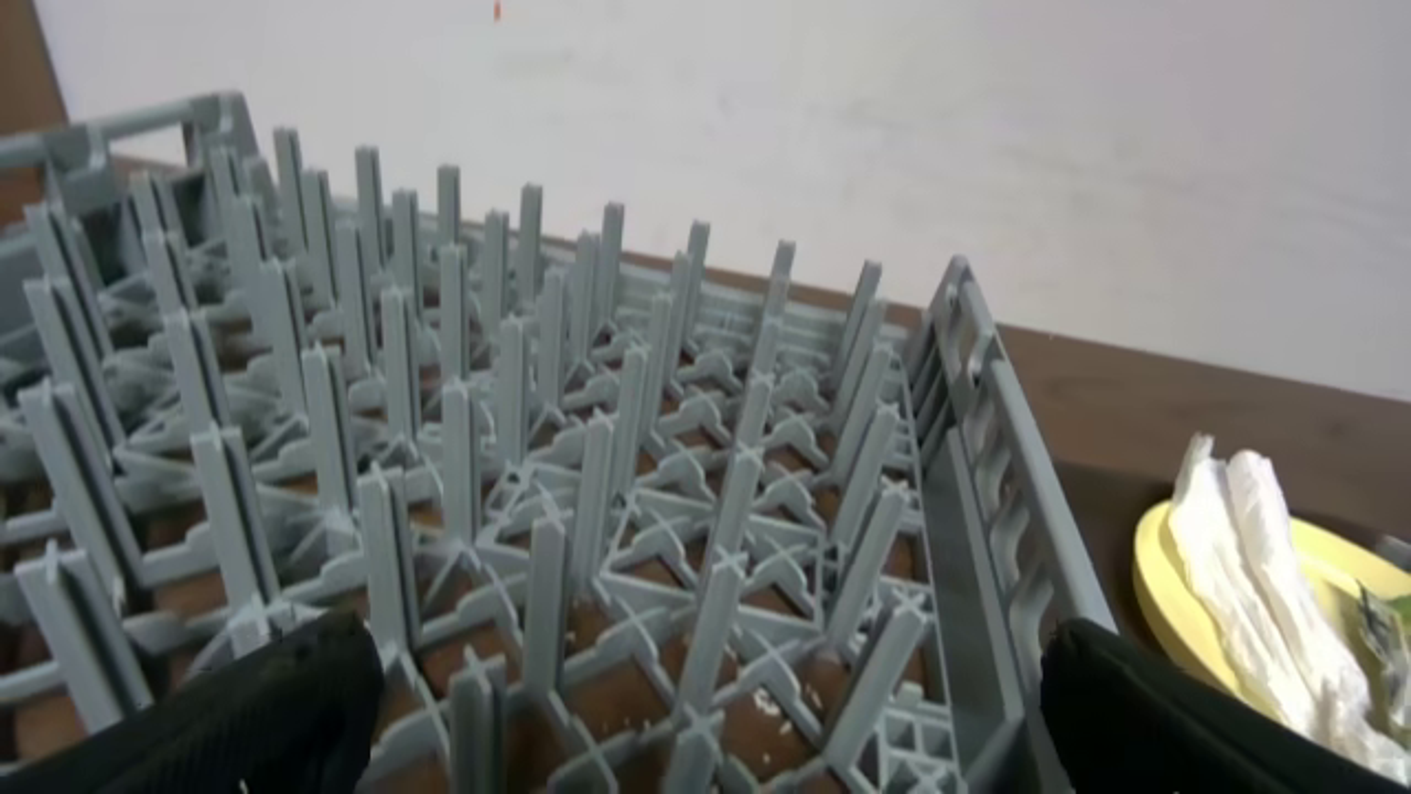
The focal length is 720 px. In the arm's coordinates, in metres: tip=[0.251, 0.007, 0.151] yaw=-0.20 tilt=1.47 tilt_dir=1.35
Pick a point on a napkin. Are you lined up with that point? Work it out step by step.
Napkin: pixel (1257, 576)
Spot straight below the gripper: below the picture
Offset right in the picture ≈ 0.302 m
Offset up in the picture ≈ 0.190 m
Picture right, in the arm's axes = (cos(yaw), sin(yaw)) = (cos(-0.20), sin(-0.20)) = (0.980, -0.199)
Picture up, in the arm's axes = (-sin(yaw), cos(yaw)) = (0.199, 0.980)
Move = offset right · picture right + offset up · picture up = 0.302 · (0.980, -0.199) + 0.190 · (0.199, 0.980) = (0.334, 0.126) m
Goal = tip + move = (0.251, 0.007) + (0.334, 0.126) = (0.585, 0.133) m
Distance to move = √(0.334² + 0.126²) = 0.357 m
Lined up (within 0.02 m)? 0.357 ≥ 0.02, so no
